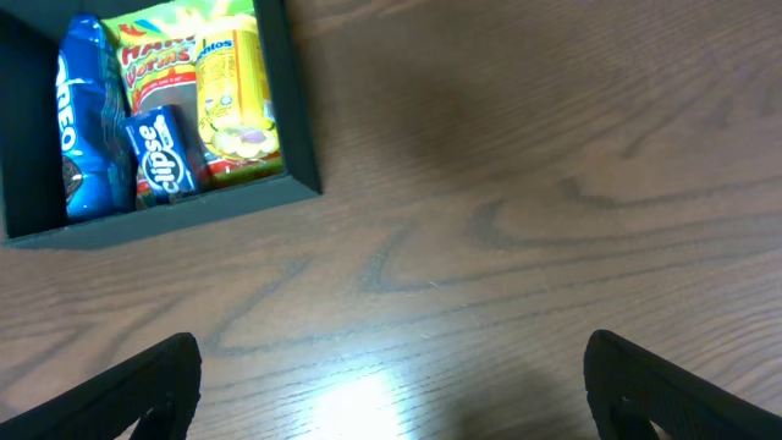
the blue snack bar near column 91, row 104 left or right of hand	Left
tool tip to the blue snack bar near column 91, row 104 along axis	245 millimetres
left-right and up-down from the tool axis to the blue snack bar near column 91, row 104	235 millimetres to the left, 24 millimetres up
